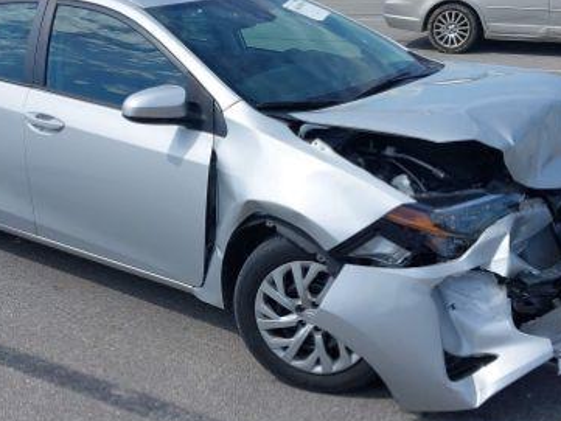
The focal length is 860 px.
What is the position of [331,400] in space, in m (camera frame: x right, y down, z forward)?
(0.21, 0.79, 3.66)

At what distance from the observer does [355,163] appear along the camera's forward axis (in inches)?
143

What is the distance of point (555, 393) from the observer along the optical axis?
366cm

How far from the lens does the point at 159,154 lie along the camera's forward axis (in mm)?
3906

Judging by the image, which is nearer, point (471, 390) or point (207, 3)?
point (471, 390)

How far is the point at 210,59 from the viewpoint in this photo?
403cm

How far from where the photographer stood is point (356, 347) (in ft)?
11.1

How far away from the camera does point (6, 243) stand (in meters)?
5.43

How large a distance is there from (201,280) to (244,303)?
0.32 metres

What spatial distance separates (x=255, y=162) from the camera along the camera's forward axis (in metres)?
3.64

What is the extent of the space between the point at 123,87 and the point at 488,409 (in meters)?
2.21

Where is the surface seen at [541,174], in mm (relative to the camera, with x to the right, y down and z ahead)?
(1082, -151, 3654)

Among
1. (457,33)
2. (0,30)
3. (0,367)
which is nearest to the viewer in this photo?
(0,367)

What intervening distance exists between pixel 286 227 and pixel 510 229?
0.88 meters

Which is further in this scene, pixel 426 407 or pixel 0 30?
pixel 0 30

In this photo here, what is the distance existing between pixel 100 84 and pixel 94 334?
4.07 ft

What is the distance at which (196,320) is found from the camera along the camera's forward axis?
4.39m

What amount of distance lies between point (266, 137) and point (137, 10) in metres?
1.11

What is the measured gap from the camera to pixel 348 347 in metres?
3.42

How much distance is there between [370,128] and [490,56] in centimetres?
855

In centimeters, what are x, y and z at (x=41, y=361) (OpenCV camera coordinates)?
(-112, 70, 401)

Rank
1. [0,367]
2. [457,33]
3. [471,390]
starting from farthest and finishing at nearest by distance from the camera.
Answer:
[457,33], [0,367], [471,390]

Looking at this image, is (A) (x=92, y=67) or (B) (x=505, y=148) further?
(A) (x=92, y=67)
